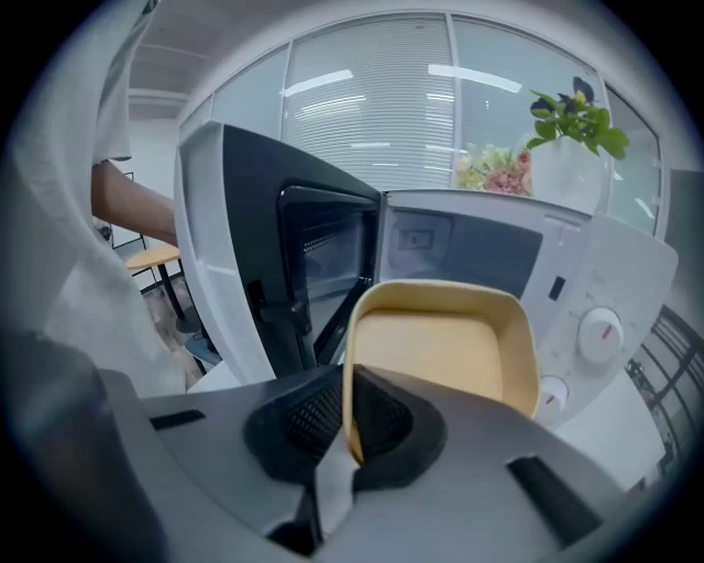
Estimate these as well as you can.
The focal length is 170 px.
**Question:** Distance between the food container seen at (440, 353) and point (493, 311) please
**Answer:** 7.6 cm.

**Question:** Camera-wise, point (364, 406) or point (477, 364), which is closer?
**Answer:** Point (364, 406).

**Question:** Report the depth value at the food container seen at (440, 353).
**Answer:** 13.6 cm.

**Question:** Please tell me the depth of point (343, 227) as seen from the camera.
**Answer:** 23.0 cm.

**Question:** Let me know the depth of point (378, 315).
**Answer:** 14.1 cm.

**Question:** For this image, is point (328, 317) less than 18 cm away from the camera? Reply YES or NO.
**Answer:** NO.

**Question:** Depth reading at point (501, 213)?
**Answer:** 14.1 cm.

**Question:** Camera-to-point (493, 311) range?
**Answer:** 14.3 cm.

